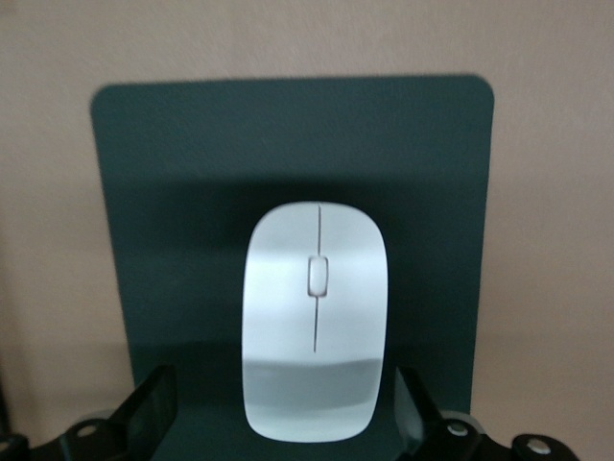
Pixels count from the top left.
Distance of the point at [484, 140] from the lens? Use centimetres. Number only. 15.6
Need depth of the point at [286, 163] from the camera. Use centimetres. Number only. 15.4
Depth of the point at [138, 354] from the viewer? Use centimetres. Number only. 17.1
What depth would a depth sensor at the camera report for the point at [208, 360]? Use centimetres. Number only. 17.3
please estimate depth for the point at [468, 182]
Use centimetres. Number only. 15.9
